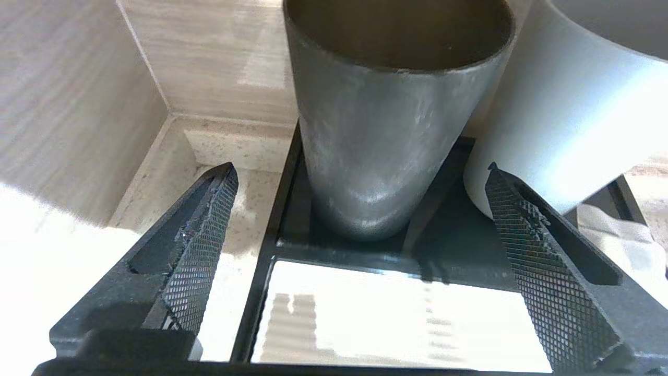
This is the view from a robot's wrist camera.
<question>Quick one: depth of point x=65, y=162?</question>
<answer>17.3 cm.</answer>
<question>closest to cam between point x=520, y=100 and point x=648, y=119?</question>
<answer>Point x=648, y=119.</answer>
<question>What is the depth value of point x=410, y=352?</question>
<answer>14.9 cm.</answer>
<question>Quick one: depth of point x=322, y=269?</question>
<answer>17.2 cm.</answer>
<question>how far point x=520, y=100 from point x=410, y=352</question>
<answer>11.9 cm.</answer>
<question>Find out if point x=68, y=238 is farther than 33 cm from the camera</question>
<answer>No.</answer>
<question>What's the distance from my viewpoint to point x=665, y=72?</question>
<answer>10.2 cm.</answer>
